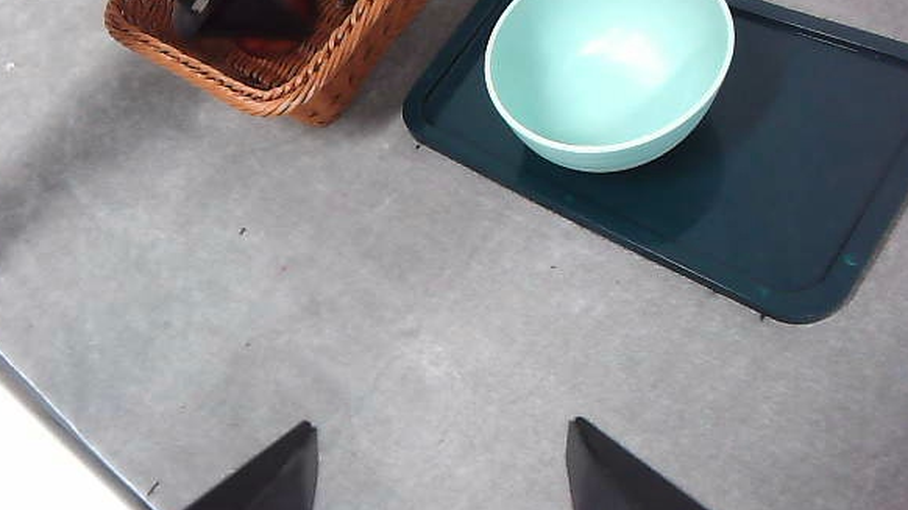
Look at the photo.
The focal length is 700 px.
Please estimate how far the dark tray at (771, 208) lies ahead of the gripper tips along its pointing axis. Roughly is fine. Reply in plain English.
Answer:
Something like 23 cm.
how far to the teal bowl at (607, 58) from the fingertips
Roughly is fine. Reply in plain English.
Answer:
roughly 33 cm
Determine the left-right offset of the dark tray from the fingertips. Roughly is fine. Reply in plain English.
Answer:
Something like 16 cm to the right.
